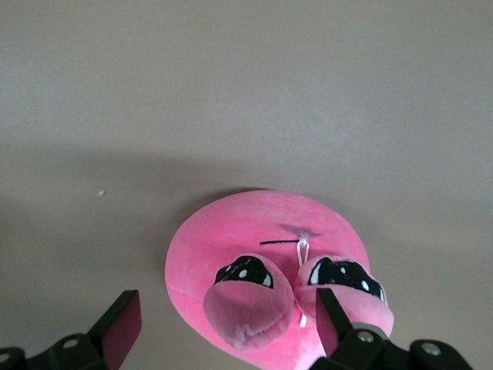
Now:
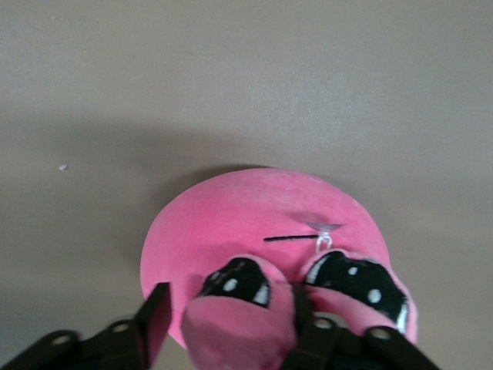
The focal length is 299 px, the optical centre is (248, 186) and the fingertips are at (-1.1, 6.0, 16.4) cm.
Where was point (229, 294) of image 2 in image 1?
[243, 279]
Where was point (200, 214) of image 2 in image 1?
[212, 225]
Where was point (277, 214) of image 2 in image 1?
[270, 224]
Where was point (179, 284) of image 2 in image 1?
[195, 277]
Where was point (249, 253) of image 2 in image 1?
[251, 253]
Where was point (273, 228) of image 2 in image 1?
[267, 235]
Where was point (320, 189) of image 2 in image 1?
[307, 205]
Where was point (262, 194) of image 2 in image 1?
[260, 210]
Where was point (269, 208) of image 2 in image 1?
[265, 220]
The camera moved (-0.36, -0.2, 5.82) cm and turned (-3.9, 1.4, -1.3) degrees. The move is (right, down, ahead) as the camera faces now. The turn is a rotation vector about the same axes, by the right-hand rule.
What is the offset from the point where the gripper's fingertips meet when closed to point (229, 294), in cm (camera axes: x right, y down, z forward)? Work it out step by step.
In image 1: (243, 279)
Lens distortion: small
With the camera's turn undone = (243, 279) rotated by (3.9, -1.4, 1.3) degrees = (234, 257)
Parallax in y = 257 - 294 = -37 px
Pixels from centre = 257 - 186 = 71 px
Depth = (focal length · move down - pixels from centre · move ahead) / parallax = (299 · (-0.2) - 71 · 5.82) / (-37) = (-59.8 - 413.22) / (-37) = -473.02 / (-37) = 12.8 cm
Right of the camera = (x - centre x) · depth / focal length = (229 - 248) · 12.8 / 299 = -0.8 cm
Down from the camera = (y - centre y) · depth / focal length = (294 - 186) · 12.8 / 299 = 4.6 cm
From the fingertips = (right, down, depth) - fingertips = (-0.8, 4.6, 12.8) - (-1.1, 6.0, 16.4) = (0.3, -1.4, -3.6) cm
Would the fingertips close on that exact spot? maybe
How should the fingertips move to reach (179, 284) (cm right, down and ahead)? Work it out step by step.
In image 1: (195, 277)
Lens distortion: small
With the camera's turn undone = (195, 277) rotated by (3.9, -1.4, 1.3) degrees = (187, 254)
Parallax in y = 254 - 284 = -30 px
Pixels from centre = 254 - 186 = 68 px
Depth = (focal length · move down - pixels from centre · move ahead) / parallax = (299 · (-0.2) - 68 · 5.82) / (-30) = (-59.8 - 395.76) / (-30) = -455.56 / (-30) = 15.2 cm
Right of the camera = (x - centre x) · depth / focal length = (179 - 248) · 15.2 / 299 = -3.5 cm
Down from the camera = (y - centre y) · depth / focal length = (284 - 186) · 15.2 / 299 = 5.0 cm
From the fingertips = (right, down, depth) - fingertips = (-3.5, 5.0, 15.2) - (-1.1, 6.0, 16.4) = (-2.4, -1.0, -1.2) cm
Would the fingertips close on that exact spot? maybe
